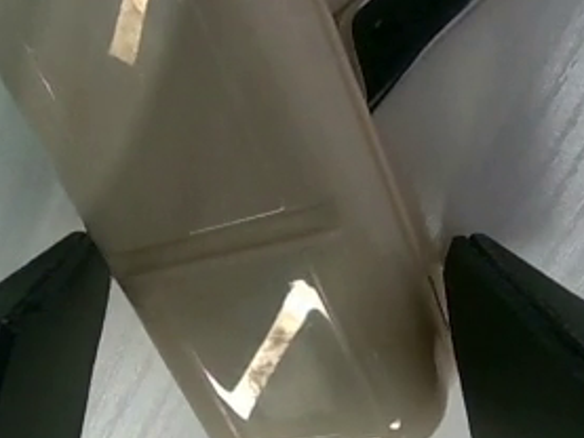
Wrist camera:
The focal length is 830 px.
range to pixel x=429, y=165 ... 14.3 cm
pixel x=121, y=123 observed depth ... 11.8 cm
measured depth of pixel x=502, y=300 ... 12.1 cm
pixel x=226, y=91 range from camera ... 11.2 cm
